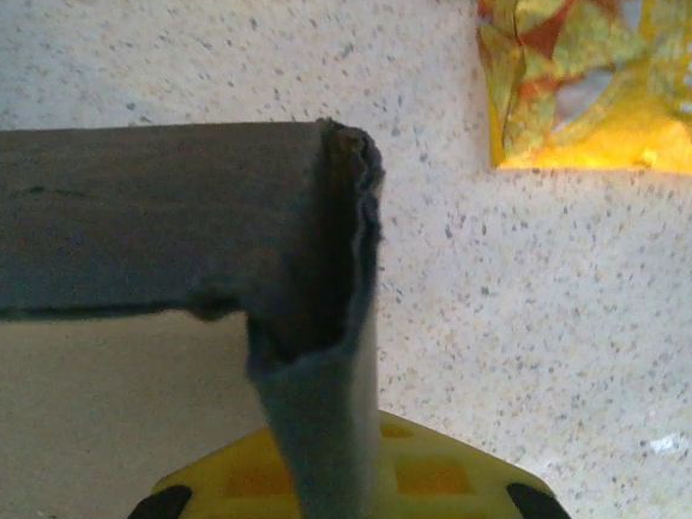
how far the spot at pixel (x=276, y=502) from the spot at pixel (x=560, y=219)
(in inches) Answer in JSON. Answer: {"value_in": 7.5}
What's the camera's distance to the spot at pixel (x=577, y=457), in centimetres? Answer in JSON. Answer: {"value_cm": 21.7}
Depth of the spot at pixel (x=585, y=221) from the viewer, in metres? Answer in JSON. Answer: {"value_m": 0.211}
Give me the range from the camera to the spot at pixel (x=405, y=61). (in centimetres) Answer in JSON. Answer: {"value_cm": 21.5}
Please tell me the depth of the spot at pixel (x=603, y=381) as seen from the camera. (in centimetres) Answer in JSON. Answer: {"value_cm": 21.4}
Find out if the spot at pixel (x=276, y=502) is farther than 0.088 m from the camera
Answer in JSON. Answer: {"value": false}
